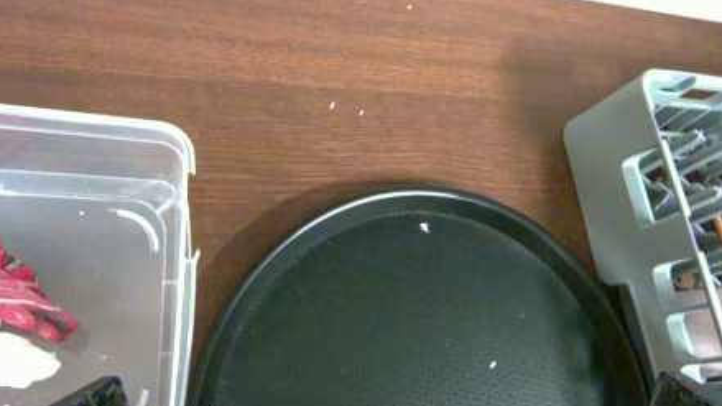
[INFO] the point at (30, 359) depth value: 30.7 cm
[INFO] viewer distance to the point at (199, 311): 37.6 cm
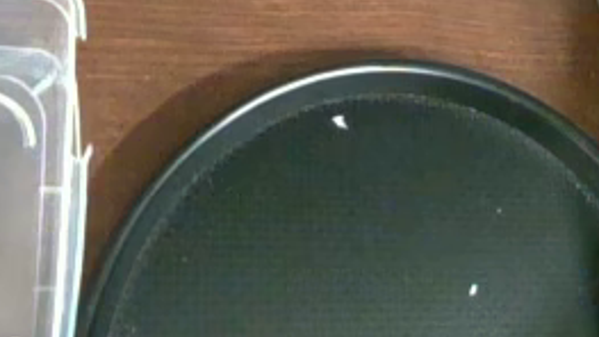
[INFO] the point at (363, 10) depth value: 46.1 cm
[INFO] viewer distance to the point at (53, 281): 37.0 cm
